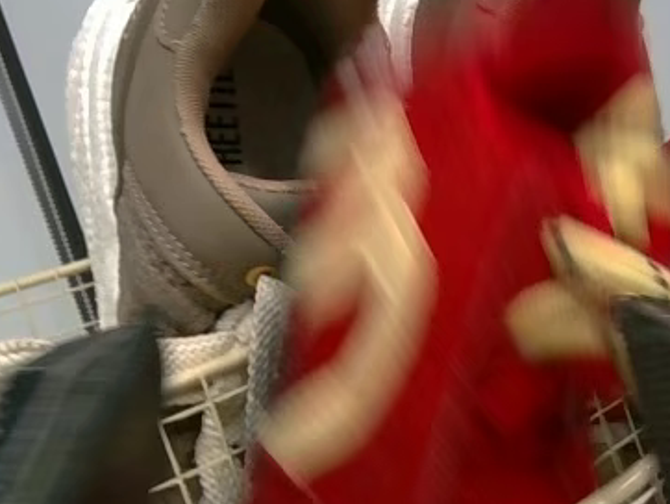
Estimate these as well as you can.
Input: Please determine how far apart the point at column 395, row 234 and the point at column 404, row 223 are. Give it in meters.
Output: 0.003 metres.
Input: Camera-to-point at column 76, row 408 range (meters)?
Output: 0.070 metres.
Input: Any idea how far the point at column 147, row 112 is from the point at column 76, row 408 (meters)?
Output: 0.145 metres.
Input: depth from camera for the point at column 404, row 223
Give it in meters.
Output: 0.151 metres.
Input: depth of the point at column 147, row 112
Give it in meters.
Output: 0.202 metres.
Input: Compute the depth of the point at column 60, row 391 in camera coordinates. Give it in meters.
Output: 0.072 metres.
Input: Please report the distance between the lens and the point at column 395, row 234. Give it in meters.
Output: 0.151 metres.
Input: Which is nearer to the camera, would you say: the point at column 248, row 128 or the point at column 267, row 214?
Output: The point at column 267, row 214.
